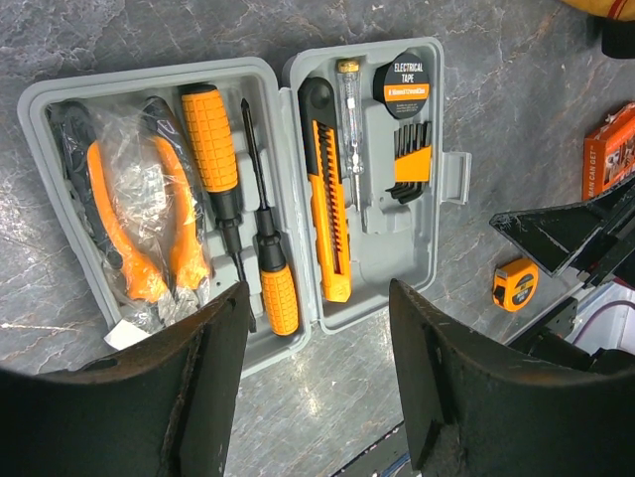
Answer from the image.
Prompt: Can you tell how far point column 513, row 335 is from the camera? Report lengths in centimetres.
Response: 52.4 centimetres.

Prompt: Between point column 236, row 287 and point column 154, row 209, which is nearer the lens?
Response: It's point column 236, row 287.

Prompt: Check whether the distance from the camera to point column 211, row 204 is below 50 centimetres. Yes or no?
Response: Yes.

Prompt: Find the depth of point column 472, row 335. Report lengths in centimetres.
Response: Around 9.2 centimetres.

Prompt: How far from the camera would you say point column 0, row 327 is? Report lengths in centimetres.
Response: It's about 20.5 centimetres away.

Prompt: Estimate the camera's range to point column 3, row 127. Report lengths in centimetres.
Response: Maybe 17.8 centimetres.

Prompt: Please compute the straight-line distance between point column 3, row 127 and point column 0, row 327. Report lengths in centimetres.
Response: Best guess: 10.5 centimetres.

